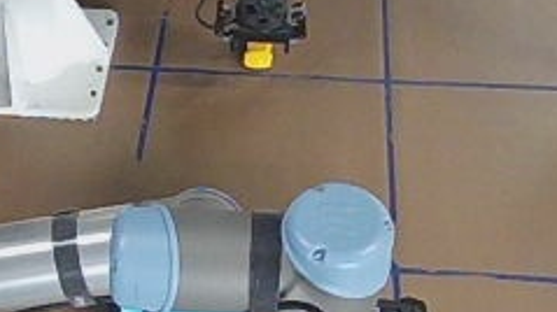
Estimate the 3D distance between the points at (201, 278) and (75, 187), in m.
0.791
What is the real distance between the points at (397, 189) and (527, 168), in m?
0.214
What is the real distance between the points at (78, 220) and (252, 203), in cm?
61.2
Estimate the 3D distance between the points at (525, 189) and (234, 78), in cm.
51.6
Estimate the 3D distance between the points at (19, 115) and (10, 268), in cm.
76.4
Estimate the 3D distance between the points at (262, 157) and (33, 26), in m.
0.417
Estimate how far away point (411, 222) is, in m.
1.292
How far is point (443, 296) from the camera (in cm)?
121.6
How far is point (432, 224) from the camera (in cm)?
128.8
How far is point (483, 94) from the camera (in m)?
1.449
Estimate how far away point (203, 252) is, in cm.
58.1
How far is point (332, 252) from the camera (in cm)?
55.6
